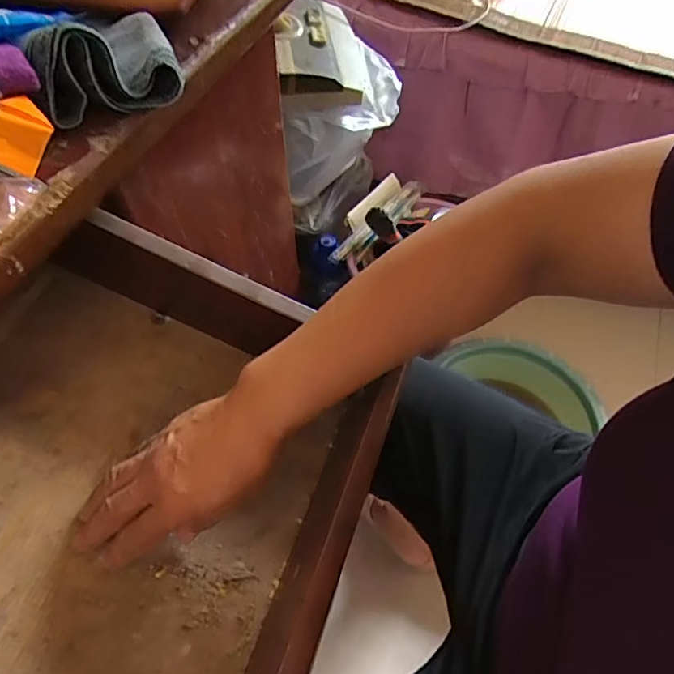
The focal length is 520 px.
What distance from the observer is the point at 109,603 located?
0.35 meters

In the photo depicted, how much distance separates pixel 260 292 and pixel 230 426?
108 millimetres

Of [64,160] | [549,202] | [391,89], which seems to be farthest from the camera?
[391,89]

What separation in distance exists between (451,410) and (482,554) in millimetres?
131

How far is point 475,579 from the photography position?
1.428ft

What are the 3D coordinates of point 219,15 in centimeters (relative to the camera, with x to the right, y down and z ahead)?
(-8.9, -24.3, 39.3)

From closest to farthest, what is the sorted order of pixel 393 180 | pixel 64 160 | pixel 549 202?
pixel 549 202 < pixel 64 160 < pixel 393 180

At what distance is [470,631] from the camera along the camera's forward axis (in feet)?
1.32

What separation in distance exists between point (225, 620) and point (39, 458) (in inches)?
6.92

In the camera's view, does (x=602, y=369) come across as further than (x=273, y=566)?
Yes

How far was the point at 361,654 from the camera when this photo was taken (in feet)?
2.56

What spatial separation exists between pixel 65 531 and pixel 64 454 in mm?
54

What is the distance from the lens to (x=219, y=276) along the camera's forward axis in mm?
381

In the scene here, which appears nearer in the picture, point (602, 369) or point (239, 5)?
point (239, 5)

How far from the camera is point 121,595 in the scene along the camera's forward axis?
1.169ft

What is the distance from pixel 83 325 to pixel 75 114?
172 mm

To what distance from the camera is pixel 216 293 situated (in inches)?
15.30

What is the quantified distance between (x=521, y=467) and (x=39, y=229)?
418mm

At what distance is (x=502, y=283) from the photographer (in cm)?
29.8

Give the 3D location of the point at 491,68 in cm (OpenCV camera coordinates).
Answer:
(25.0, -43.5, 82.1)

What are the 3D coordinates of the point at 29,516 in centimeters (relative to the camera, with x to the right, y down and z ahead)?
(-21.0, 12.3, 36.5)

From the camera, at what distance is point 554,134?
88.8cm

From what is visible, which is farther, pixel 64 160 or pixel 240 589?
pixel 240 589
